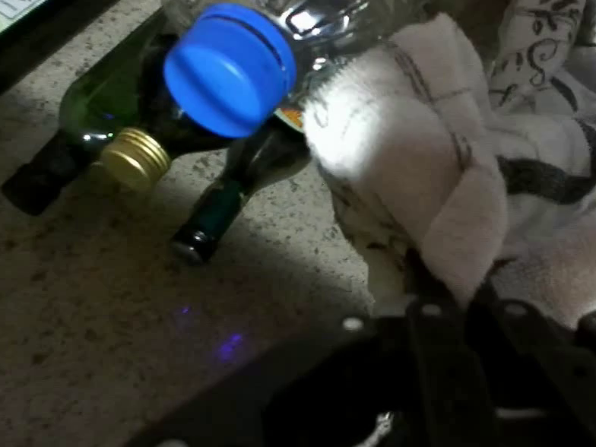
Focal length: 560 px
Prompt: Is the breadth of the blue cap smaller than 0.07 m? Reply YES or NO.
Response: YES

Prompt: how far the blue cap at (230,69) from the towel at (418,131)
Report lengths in m. Number only.
Response: 0.071

